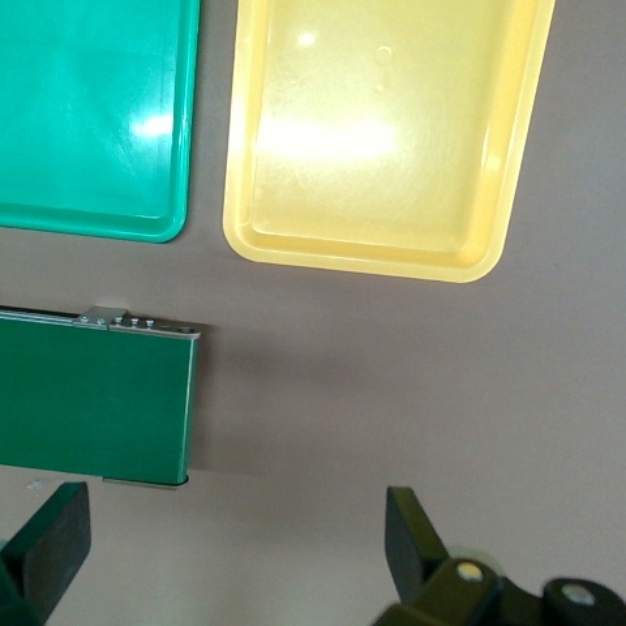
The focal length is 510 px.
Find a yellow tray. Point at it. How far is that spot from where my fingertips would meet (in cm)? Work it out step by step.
Where the fingertips would meet: pixel (242, 498), depth ≈ 16.4 cm
Yellow tray: pixel (381, 114), depth ≈ 47.0 cm
Ahead = object depth − fingertip depth = 47.0 − 16.4 = 30.6 cm
Right of the fingertips ≈ 10.9 cm
Down from the fingertips ≈ -24.8 cm
Straight-line distance = √(ahead² + right² + down²) = √(30.6² + 10.9² + (-24.8)²) = 40.9 cm
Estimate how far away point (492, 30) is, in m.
0.451
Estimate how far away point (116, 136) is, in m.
0.479
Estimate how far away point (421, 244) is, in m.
0.500
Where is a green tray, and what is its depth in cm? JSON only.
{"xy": [54, 103], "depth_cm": 47.3}
